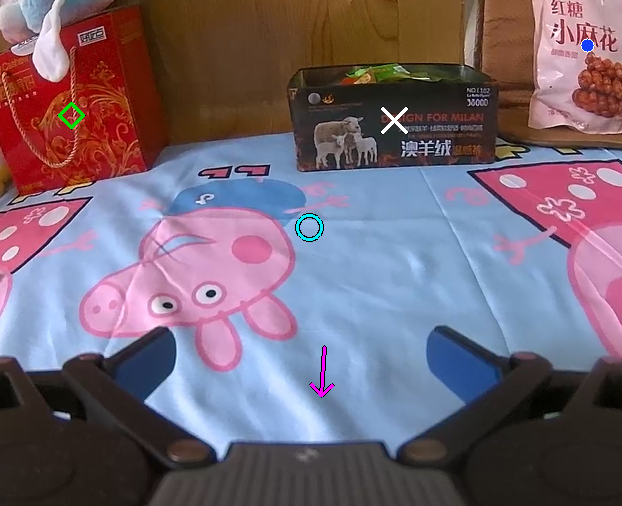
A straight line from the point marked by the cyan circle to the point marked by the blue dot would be 15.8 in long.
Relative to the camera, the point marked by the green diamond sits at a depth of 14.9 in.
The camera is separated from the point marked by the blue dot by 13.5 in.
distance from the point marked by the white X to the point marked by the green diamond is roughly 13.9 in
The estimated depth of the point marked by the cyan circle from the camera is 11.9 in.
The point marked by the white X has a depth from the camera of 13.7 in.
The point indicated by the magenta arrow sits 7.4 in from the camera.
